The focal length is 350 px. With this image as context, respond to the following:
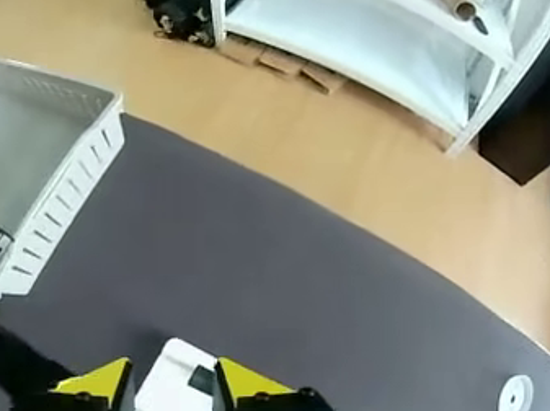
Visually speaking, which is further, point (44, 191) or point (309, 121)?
point (309, 121)

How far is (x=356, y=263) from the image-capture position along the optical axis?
1.127ft

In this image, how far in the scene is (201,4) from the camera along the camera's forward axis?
1363 mm

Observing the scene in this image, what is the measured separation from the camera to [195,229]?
335mm

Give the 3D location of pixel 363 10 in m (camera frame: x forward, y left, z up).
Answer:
(1.483, -0.493, 0.954)

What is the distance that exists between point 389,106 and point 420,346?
52.04 inches

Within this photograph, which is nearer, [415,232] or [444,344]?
[444,344]

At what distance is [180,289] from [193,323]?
35 millimetres

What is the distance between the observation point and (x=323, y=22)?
1401mm

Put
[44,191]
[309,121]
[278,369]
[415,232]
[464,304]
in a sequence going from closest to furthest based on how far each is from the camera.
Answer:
[44,191], [278,369], [464,304], [415,232], [309,121]

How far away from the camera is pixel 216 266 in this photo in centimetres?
32.2

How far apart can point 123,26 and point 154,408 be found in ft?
5.938

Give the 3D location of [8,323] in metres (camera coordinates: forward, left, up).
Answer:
(0.262, 0.269, -0.121)

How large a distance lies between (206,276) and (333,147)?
1.079 metres

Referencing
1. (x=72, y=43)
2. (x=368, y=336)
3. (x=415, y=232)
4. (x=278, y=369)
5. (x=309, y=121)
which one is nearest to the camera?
(x=278, y=369)

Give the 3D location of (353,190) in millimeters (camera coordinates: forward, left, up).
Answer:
(1250, -290, 60)

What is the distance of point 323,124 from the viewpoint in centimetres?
135.2

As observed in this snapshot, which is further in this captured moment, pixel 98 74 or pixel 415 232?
pixel 98 74

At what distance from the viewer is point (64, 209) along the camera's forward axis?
296 millimetres

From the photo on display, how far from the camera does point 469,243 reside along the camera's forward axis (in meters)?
1.238

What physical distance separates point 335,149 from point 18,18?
2.080 m

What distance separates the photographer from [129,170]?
35.2 cm

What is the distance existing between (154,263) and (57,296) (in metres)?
0.107
